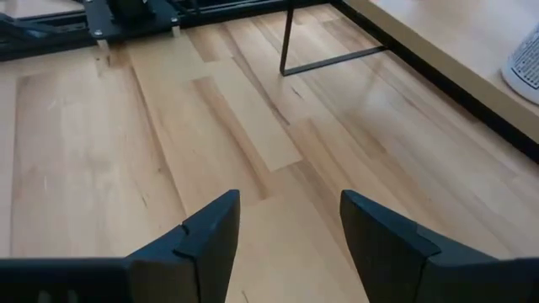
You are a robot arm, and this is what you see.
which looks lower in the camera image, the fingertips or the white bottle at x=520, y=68 the fingertips
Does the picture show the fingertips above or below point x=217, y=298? above
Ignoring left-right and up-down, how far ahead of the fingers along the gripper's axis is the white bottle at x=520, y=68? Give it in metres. 0.064 m
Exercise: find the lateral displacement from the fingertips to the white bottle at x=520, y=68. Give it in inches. right 5.2 in
